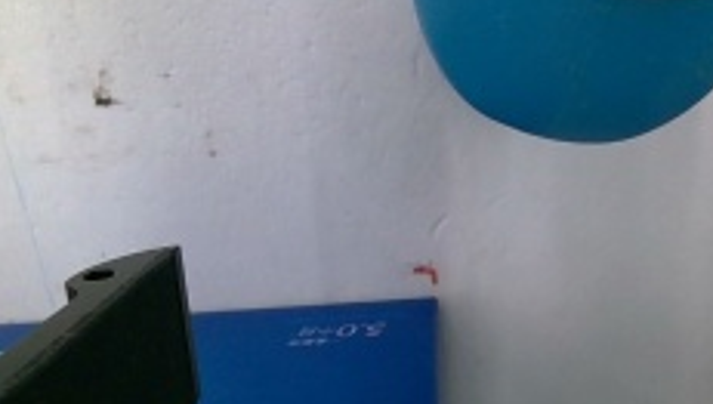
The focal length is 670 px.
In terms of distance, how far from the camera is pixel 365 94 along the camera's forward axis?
0.257 meters

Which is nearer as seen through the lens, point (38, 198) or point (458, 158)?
point (458, 158)

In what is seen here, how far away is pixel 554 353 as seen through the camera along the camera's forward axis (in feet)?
0.887

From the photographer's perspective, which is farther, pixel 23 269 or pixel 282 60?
pixel 23 269

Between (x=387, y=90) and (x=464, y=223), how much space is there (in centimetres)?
5.9

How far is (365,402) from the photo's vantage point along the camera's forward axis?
196mm

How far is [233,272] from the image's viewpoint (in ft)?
0.915

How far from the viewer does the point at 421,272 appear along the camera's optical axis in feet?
0.885

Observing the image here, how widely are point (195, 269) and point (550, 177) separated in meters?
0.147

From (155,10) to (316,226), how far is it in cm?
9.7

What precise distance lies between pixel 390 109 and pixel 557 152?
6.6cm

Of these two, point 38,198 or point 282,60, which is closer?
point 282,60

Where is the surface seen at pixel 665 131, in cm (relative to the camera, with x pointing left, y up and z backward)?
(-11.8, 2.8, -24.6)

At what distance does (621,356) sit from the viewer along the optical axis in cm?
26.7

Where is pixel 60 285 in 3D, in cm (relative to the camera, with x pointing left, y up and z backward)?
(11.9, -3.5, -28.9)

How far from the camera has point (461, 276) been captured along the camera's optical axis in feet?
0.879

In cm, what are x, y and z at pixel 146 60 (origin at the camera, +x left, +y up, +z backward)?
(7.6, 5.2, -26.4)

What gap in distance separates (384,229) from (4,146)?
14.8 cm

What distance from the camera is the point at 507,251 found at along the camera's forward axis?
0.263 m

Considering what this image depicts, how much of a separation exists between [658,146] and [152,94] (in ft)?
0.633

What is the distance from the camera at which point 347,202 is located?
0.267m
